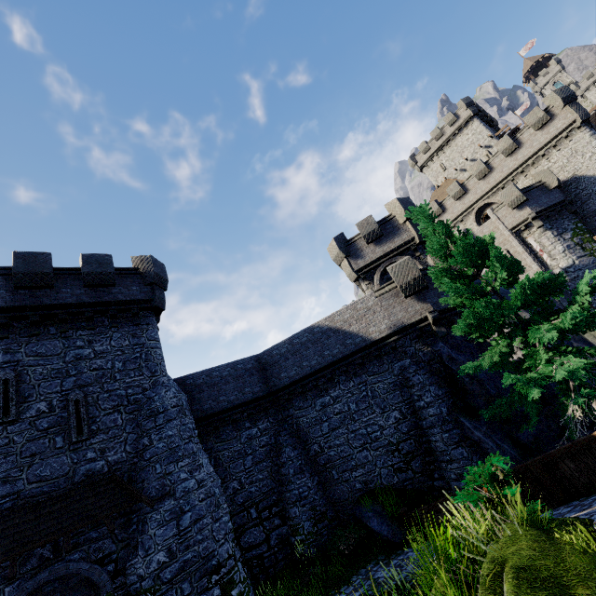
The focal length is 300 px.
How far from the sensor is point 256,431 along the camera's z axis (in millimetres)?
17359

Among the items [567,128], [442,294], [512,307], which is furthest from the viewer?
[567,128]

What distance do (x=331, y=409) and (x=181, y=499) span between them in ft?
27.8

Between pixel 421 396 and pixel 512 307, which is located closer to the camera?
pixel 512 307

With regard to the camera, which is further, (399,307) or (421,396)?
(399,307)

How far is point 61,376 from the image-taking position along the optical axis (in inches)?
505

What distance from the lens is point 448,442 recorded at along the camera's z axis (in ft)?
43.3

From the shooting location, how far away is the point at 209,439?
16.5 metres

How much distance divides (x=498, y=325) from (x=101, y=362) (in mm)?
16491

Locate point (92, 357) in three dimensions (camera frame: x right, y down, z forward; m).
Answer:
(-9.52, 2.74, 13.82)

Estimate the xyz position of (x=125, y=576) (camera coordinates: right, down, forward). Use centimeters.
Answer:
(-619, 999, 1067)

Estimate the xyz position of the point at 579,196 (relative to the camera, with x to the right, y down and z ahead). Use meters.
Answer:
(25.67, -9.29, 27.16)

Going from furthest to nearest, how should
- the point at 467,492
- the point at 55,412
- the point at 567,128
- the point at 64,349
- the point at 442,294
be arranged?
the point at 567,128 > the point at 442,294 > the point at 64,349 > the point at 55,412 > the point at 467,492

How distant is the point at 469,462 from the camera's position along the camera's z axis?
12539 millimetres

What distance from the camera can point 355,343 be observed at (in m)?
16.8

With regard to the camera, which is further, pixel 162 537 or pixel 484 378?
pixel 484 378

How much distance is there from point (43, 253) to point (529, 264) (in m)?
35.2

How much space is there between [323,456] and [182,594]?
330 inches

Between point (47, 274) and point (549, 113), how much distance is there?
136 ft

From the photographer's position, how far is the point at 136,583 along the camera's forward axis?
10.5 metres

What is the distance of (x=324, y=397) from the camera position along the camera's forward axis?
682 inches

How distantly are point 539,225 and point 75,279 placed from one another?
1357 inches

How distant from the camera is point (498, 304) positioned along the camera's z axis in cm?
950
